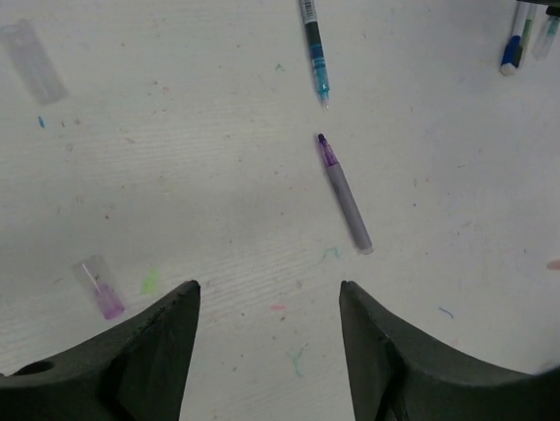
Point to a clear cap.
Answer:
(33, 61)

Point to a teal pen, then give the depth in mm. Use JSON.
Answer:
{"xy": [312, 35], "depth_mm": 288}

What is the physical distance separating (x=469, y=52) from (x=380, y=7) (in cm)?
11.2

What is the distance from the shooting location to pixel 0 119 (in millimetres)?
215

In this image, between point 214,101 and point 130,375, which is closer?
point 130,375

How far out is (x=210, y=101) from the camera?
264mm

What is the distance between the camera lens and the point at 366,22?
0.32 m

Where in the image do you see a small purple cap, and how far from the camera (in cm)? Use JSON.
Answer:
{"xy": [101, 289], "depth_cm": 23.9}

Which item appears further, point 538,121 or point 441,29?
point 538,121

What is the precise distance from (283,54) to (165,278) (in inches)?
7.10

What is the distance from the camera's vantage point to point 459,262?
37.5cm

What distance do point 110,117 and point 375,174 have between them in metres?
0.21

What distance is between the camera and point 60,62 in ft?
0.74

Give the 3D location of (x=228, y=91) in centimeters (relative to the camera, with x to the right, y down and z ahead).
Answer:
(-3.5, -8.2, 26.9)

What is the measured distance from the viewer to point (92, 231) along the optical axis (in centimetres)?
23.6

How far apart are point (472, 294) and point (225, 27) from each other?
33.7 centimetres

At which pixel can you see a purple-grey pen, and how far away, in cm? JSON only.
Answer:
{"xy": [345, 193], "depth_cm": 30.4}

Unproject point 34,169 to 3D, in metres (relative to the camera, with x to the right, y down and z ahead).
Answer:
(-0.140, -0.023, 0.222)

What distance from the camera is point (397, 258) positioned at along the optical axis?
33.9 cm

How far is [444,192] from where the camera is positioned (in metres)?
0.36

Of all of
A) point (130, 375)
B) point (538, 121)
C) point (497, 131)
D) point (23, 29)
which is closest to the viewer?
point (130, 375)
